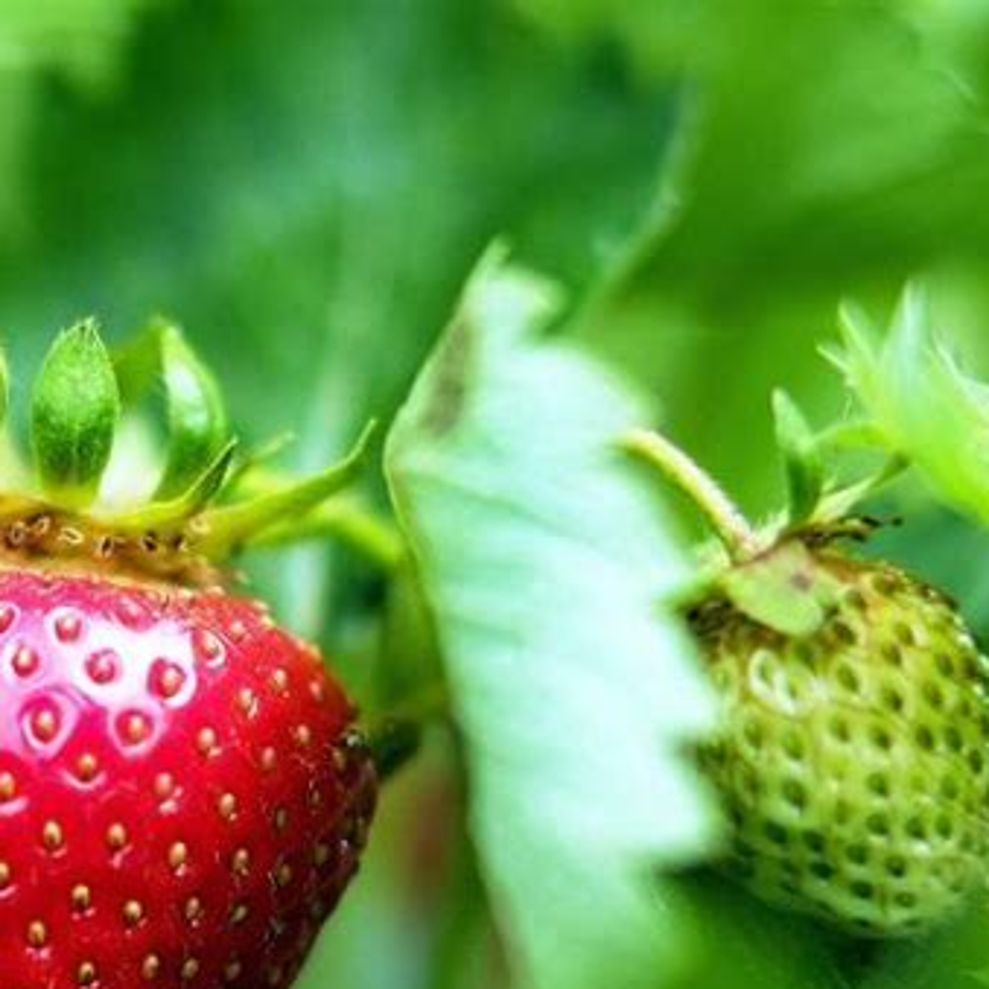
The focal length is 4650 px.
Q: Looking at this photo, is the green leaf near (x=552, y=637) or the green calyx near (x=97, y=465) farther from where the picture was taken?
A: the green calyx
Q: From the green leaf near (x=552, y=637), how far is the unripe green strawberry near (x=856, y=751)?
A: about 28 mm
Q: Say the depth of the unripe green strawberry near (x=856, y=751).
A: about 231 mm
